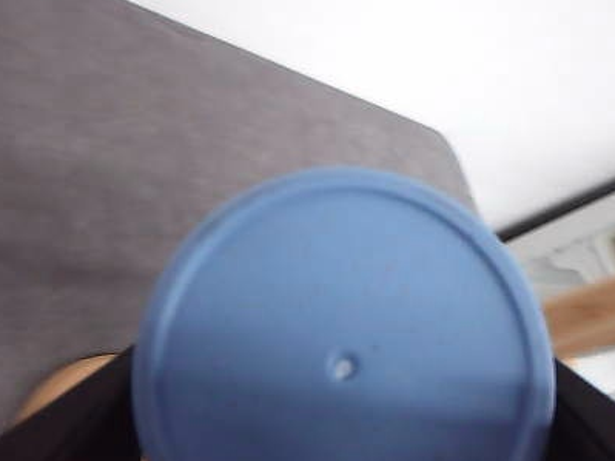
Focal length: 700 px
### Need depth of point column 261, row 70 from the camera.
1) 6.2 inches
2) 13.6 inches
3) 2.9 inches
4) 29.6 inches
4) 29.6 inches

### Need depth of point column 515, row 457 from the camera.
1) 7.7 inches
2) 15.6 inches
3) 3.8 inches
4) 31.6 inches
3) 3.8 inches

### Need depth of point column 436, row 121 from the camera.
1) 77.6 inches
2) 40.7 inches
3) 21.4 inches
2) 40.7 inches

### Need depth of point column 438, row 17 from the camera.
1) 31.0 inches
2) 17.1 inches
1) 31.0 inches

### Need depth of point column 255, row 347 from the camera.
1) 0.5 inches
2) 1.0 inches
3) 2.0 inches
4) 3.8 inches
4) 3.8 inches

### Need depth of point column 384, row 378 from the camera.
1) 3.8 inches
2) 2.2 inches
1) 3.8 inches

